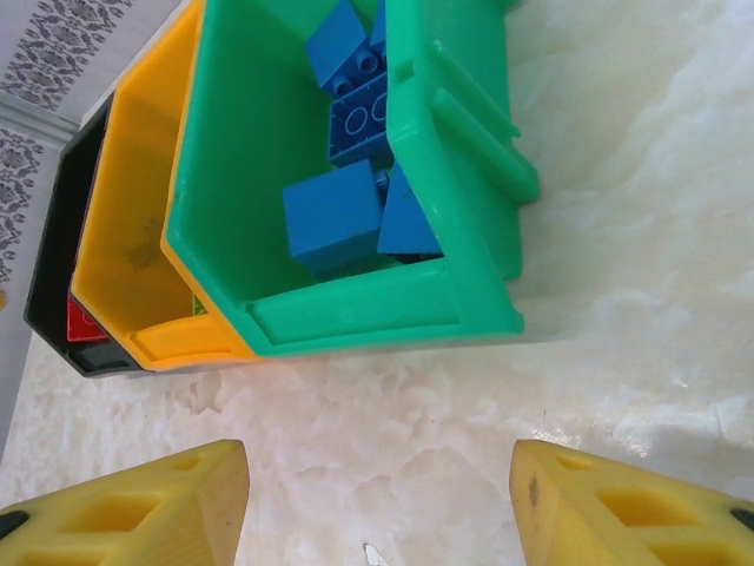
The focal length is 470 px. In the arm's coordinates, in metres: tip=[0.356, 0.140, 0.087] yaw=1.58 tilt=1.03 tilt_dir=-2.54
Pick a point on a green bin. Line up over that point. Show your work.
Green bin: pixel (257, 120)
Spot straight below the gripper: (544, 458)
Gap right in the picture ≈ -0.090 m
Gap up in the picture ≈ 0.144 m
Picture right, in the arm's axes = (cos(yaw), sin(yaw)) = (cos(1.58), sin(1.58)) = (-0.009, 1.000)
Picture up, in the arm's axes = (-sin(yaw), cos(yaw)) = (-1.000, -0.009)
Move = gap right × picture right + gap up × picture up = -0.090 × (-0.009, 1.000) + 0.144 × (-1.000, -0.009) = (-0.143, -0.091) m
Goal = tip + move = (0.356, 0.140) + (-0.143, -0.091) = (0.213, 0.049) m
Distance to move = √((-0.143)² + (-0.091)²) = 0.169 m
Lined up before the move (within 0.02 m)? 0.169 ≥ 0.02, so no
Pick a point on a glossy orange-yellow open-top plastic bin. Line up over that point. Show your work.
Glossy orange-yellow open-top plastic bin: pixel (126, 283)
Spot straight below the gripper: (544, 458)
Gap right in the picture ≈ -0.215 m
Gap up in the picture ≈ 0.096 m
Picture right, in the arm's axes = (cos(yaw), sin(yaw)) = (cos(1.58), sin(1.58)) = (-0.009, 1.000)
Picture up, in the arm's axes = (-sin(yaw), cos(yaw)) = (-1.000, -0.009)
Move = gap right × picture right + gap up × picture up = -0.215 × (-0.009, 1.000) + 0.096 × (-1.000, -0.009) = (-0.094, -0.216) m
Goal = tip + move = (0.356, 0.140) + (-0.094, -0.216) = (0.262, -0.076) m
Distance to move = √((-0.094)² + (-0.216)²) = 0.236 m
Lined up before the move (within 0.02 m)? 0.236 ≥ 0.02, so no
